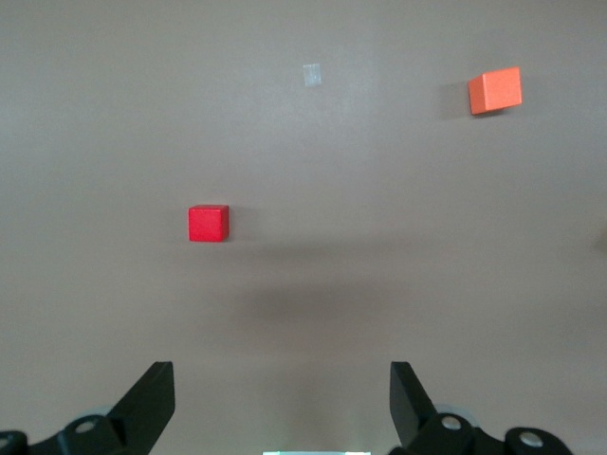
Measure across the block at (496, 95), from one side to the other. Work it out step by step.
True size ≈ 5.0 cm
Edge pixels: (491, 72), (499, 109)
Apparent size = sqrt((499 - 491)^2 + (109 - 72)^2) = 38 px
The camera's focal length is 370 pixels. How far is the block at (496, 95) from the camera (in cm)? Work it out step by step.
Depth = focal length * true size / apparent size = 370 * 5.0 / 38 = 48.7 cm
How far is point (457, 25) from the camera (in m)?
0.518
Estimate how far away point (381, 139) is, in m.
0.548
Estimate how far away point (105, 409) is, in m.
0.633
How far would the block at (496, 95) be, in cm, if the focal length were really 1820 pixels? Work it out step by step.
Depth = focal length * true size / apparent size = 1820 * 5.0 / 38 = 239.5 cm
